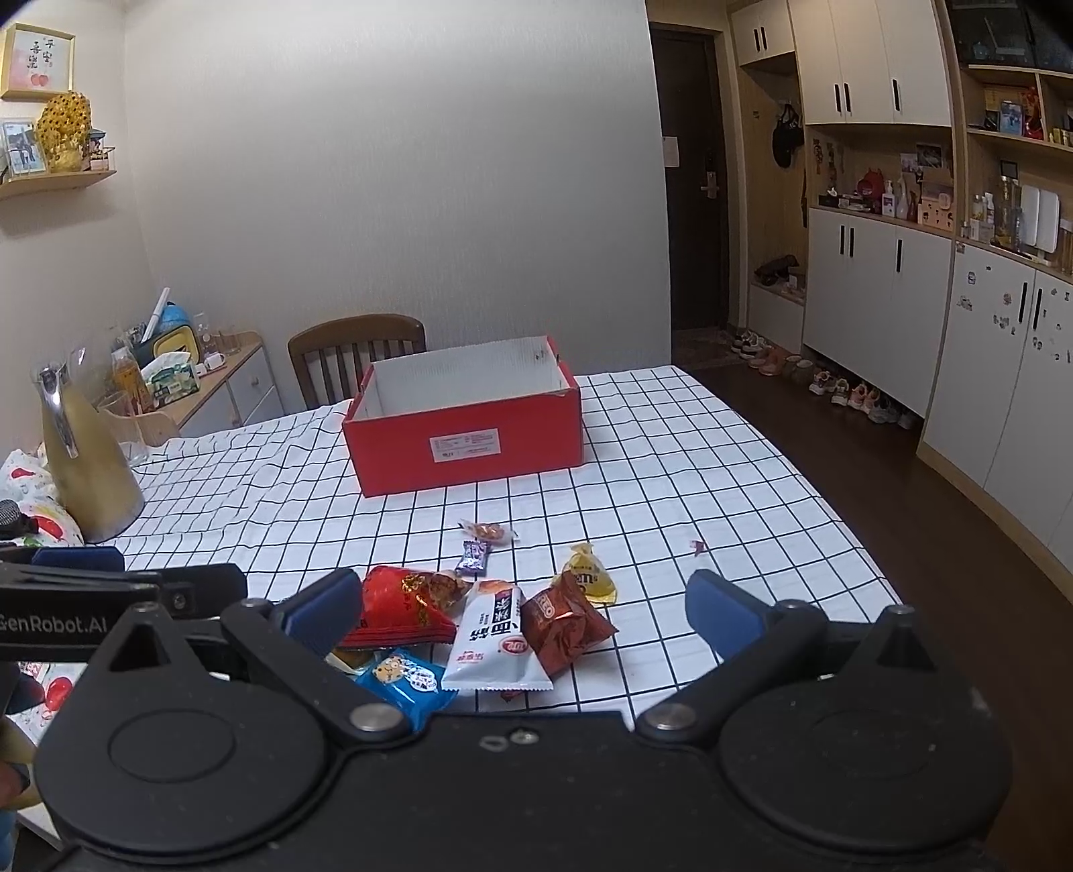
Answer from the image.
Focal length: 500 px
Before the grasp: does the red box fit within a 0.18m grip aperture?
No.

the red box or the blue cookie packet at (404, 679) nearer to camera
The blue cookie packet.

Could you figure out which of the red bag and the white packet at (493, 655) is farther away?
The red bag.

